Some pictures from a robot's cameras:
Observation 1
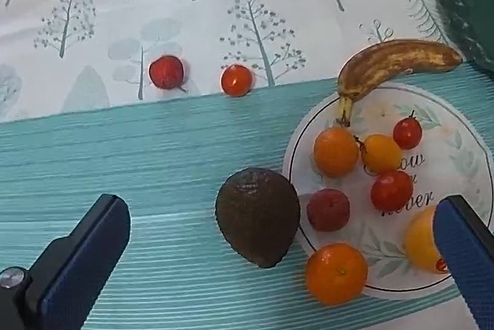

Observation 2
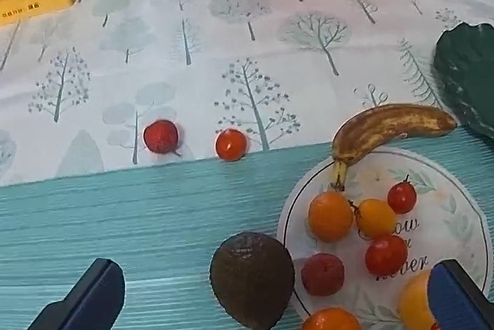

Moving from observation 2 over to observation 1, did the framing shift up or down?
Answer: down
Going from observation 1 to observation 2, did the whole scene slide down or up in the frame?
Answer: down
